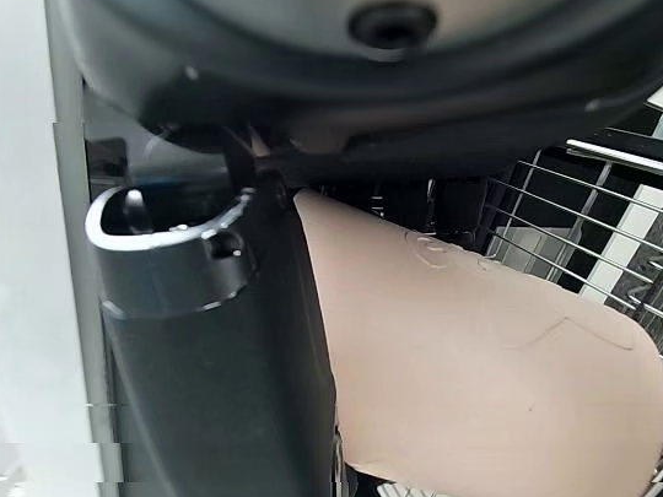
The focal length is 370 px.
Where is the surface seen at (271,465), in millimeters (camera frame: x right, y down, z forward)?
(-11, 40, 65)

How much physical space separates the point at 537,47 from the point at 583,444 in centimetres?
11.1

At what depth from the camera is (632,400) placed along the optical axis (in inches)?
4.11

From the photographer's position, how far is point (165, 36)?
0.047 meters

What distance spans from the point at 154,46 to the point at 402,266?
73 mm

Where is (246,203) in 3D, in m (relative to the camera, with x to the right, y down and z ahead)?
(-0.013, -0.007, 0.056)

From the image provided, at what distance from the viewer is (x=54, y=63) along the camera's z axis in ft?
0.535

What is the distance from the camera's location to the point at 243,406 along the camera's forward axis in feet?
0.198

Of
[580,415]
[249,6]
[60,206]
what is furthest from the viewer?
[60,206]

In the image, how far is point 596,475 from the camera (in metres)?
0.102

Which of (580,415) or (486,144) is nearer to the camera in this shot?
(486,144)

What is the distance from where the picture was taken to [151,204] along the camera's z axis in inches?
2.27

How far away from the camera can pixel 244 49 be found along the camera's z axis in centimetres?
4.7

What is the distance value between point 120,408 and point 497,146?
0.899 feet

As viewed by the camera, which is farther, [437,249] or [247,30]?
[437,249]

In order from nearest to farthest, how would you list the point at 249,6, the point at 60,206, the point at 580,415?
the point at 249,6 < the point at 580,415 < the point at 60,206

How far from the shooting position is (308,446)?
69mm

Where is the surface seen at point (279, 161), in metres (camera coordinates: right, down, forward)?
(-0.009, -0.015, 0.066)

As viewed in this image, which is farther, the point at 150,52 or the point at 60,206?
the point at 60,206

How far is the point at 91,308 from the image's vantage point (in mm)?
210

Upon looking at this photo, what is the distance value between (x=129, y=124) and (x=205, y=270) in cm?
16.5

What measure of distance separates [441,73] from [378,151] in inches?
0.68

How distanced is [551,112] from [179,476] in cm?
8.4
